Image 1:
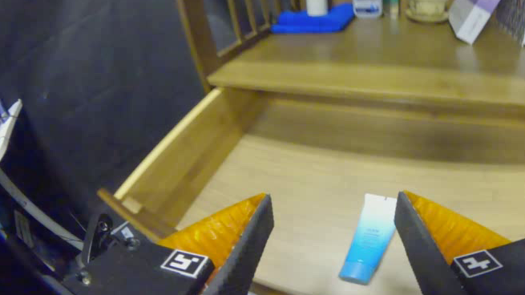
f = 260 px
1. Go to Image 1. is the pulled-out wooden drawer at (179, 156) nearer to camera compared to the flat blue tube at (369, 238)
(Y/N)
N
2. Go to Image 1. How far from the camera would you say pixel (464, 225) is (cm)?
8.7cm
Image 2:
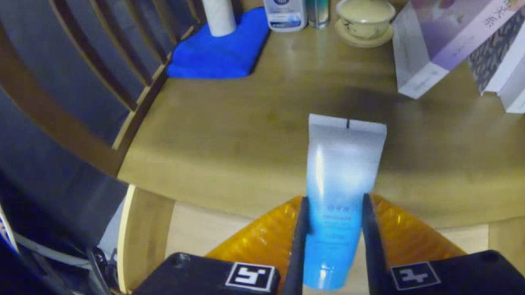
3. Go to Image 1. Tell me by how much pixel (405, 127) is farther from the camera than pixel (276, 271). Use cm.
9.2cm
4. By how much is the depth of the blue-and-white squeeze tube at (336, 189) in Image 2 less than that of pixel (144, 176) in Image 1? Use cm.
12.6cm
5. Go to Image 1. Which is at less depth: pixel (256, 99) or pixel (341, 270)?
pixel (341, 270)
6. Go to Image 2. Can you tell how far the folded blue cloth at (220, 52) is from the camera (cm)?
34.0cm
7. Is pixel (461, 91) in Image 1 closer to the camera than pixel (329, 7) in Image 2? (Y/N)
Y
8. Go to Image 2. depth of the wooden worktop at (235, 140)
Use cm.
29.3cm
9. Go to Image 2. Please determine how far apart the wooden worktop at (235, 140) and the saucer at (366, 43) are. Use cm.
22.6cm
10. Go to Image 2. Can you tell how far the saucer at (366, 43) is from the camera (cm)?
30.1cm
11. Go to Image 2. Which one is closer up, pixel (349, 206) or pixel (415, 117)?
pixel (349, 206)
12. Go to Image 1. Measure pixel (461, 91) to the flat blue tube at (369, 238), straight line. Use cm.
19.2cm
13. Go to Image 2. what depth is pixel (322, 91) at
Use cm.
29.7cm
